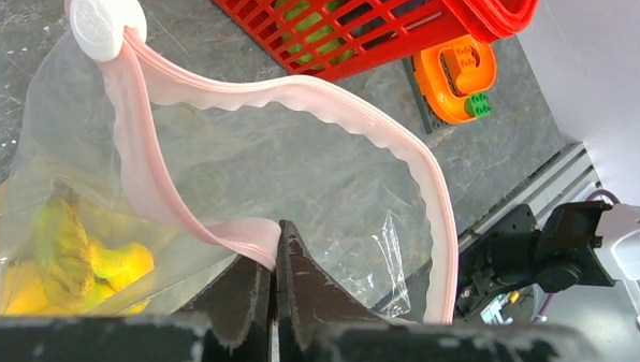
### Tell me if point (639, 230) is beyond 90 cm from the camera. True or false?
False.

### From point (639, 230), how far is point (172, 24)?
48.7 cm.

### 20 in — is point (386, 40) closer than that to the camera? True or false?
True.

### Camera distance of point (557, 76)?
76.3 cm.

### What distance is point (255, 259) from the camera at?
10.8 cm.

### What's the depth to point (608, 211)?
50.7 cm.

